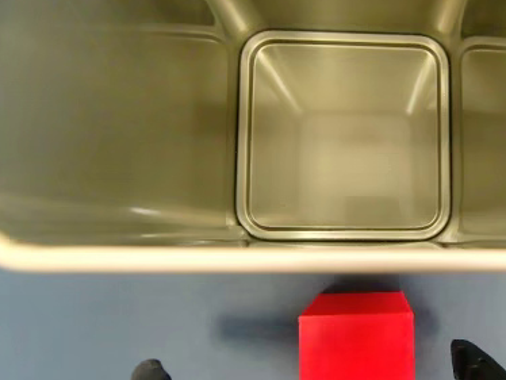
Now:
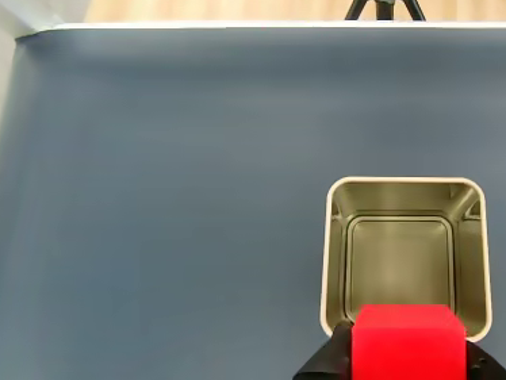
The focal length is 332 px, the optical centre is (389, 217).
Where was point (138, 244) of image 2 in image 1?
out of view
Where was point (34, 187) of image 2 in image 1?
out of view
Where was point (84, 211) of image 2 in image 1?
out of view
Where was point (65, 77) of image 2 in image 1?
out of view
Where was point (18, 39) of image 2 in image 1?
out of view
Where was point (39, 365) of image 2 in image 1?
out of view
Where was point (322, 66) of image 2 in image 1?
out of view
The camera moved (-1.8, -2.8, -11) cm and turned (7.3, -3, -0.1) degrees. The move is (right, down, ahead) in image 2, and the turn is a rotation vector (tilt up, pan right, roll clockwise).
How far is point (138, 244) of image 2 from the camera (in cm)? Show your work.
Match in image 1: out of view, so can't triangulate
Depth by eye ≈ 25.5 cm
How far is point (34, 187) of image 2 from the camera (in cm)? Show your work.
Match in image 1: out of view, so can't triangulate
Depth by eye ≈ 25.7 cm
